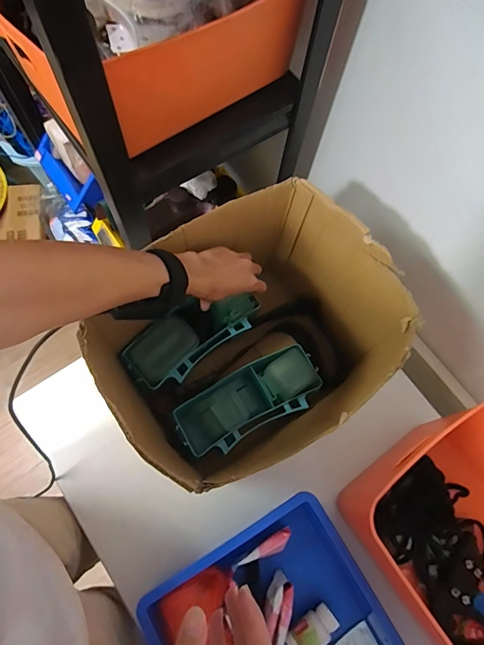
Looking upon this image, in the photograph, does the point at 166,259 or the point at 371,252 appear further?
the point at 371,252

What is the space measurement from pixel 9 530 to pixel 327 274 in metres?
0.537

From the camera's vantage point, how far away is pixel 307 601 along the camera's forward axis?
60.8cm

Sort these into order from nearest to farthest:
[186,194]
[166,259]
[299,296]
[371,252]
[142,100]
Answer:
[166,259], [142,100], [371,252], [299,296], [186,194]

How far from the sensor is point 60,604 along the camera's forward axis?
421 mm

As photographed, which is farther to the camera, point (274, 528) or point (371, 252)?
point (274, 528)

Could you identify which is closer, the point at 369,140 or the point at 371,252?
the point at 371,252

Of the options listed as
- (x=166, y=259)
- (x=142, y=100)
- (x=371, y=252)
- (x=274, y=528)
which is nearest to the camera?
(x=166, y=259)

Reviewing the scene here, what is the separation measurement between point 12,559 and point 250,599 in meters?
0.272

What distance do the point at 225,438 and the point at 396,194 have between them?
0.574 meters

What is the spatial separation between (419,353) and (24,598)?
752 millimetres

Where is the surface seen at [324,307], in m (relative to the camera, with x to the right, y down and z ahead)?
(0.140, -0.026, 0.686)

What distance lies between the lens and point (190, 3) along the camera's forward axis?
1.477 feet

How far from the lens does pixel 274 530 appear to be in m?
0.590

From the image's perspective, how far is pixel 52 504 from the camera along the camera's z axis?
0.645 m

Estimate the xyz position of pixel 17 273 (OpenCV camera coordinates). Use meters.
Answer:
(-0.151, -0.033, 0.271)

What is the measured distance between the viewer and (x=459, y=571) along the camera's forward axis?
0.614 meters

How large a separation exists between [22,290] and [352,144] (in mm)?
710

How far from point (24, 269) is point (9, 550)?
1.064 feet

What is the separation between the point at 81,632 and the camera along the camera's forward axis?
0.430m

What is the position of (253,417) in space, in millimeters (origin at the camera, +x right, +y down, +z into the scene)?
(18, 147, 622)

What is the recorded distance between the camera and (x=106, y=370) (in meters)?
0.605

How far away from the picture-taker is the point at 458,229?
0.774m
